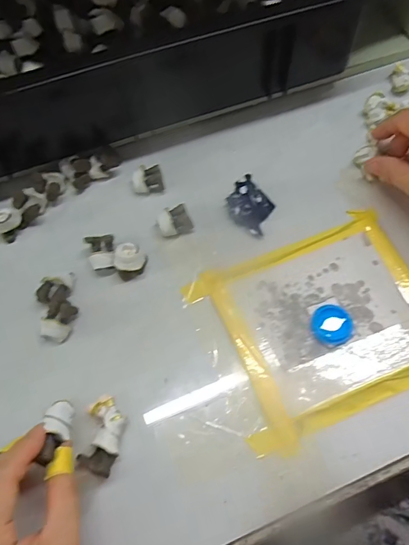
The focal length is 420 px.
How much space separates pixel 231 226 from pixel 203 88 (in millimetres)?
142

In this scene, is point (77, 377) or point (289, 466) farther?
point (77, 377)

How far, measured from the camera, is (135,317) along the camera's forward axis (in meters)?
0.327

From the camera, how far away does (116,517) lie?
0.264 metres

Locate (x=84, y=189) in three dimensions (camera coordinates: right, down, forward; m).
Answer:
(-0.107, -0.075, 0.377)

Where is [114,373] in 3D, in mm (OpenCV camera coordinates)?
(-65, 73, 306)

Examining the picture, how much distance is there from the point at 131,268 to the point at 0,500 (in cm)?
17.1

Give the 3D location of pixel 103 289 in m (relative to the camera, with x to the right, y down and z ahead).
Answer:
(-0.080, 0.013, 0.335)

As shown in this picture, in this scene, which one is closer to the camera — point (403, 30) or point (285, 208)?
point (285, 208)

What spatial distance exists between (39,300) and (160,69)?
0.235 m

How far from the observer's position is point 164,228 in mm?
344

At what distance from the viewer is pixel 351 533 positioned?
1.288 ft

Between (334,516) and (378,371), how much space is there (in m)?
0.192

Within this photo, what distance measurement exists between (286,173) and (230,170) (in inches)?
2.03

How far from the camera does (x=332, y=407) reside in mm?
287

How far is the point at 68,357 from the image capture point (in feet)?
1.029

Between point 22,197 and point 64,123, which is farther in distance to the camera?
point 64,123

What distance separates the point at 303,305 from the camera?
0.319m

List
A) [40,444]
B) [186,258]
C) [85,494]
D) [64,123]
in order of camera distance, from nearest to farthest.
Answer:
[40,444] → [85,494] → [186,258] → [64,123]

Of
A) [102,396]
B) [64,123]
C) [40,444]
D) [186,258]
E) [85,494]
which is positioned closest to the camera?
[40,444]

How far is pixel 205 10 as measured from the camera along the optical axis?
0.340m

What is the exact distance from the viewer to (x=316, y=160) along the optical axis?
0.385 m

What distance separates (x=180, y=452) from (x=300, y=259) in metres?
0.170
